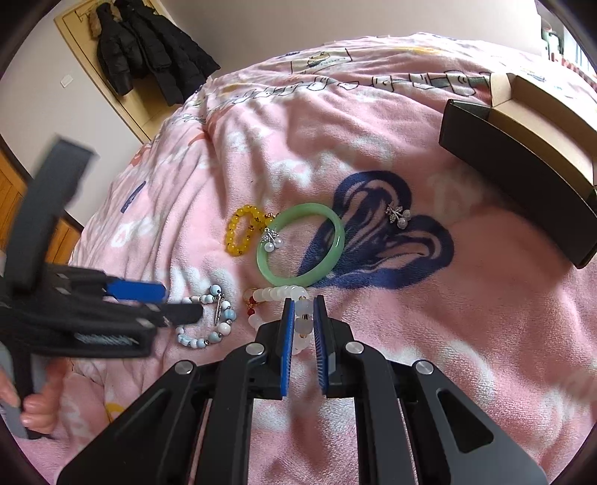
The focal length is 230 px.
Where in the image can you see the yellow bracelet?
[244,231]

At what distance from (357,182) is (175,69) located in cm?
184.5

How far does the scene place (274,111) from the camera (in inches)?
12.35

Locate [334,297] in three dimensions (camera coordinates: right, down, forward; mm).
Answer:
(21, 32, 142)

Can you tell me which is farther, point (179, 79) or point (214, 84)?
point (179, 79)

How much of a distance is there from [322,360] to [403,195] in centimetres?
14.1

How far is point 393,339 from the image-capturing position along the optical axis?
4.47 inches

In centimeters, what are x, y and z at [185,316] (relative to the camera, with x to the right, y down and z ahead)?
(-8.1, 5.0, 14.1)

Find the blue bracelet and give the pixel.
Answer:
(209,320)

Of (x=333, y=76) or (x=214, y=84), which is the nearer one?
(x=333, y=76)

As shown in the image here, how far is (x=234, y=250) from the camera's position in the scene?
0.695ft

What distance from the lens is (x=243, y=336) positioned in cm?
15.7

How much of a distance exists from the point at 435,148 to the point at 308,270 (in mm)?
158

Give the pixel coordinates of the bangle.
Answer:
[302,243]

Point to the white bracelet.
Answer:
[283,294]

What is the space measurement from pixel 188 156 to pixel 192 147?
0.029 m

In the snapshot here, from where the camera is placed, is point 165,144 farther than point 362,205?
Yes

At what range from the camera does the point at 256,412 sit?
0.114 m

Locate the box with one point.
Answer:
(522, 168)

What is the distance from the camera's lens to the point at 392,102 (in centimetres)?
23.3

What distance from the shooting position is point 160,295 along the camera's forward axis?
183 millimetres

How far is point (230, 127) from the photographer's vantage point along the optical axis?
0.320 meters
